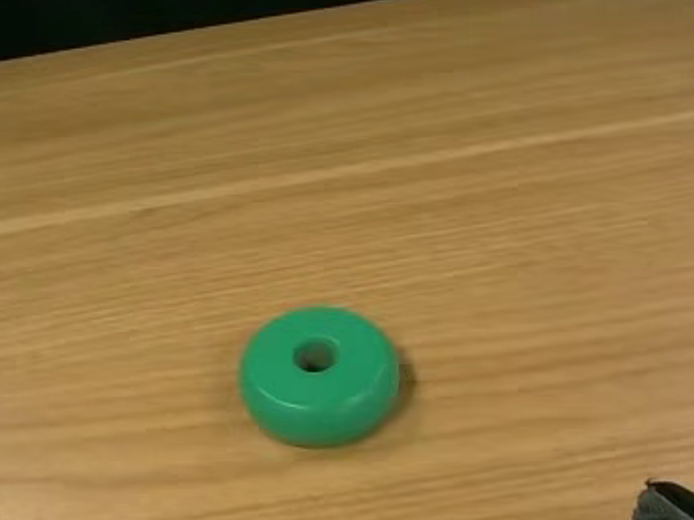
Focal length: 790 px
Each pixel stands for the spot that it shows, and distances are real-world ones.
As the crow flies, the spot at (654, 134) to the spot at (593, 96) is 5.1 cm.
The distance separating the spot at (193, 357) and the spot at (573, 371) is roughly 14.6 cm.
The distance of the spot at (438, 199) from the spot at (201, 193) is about 12.2 cm.
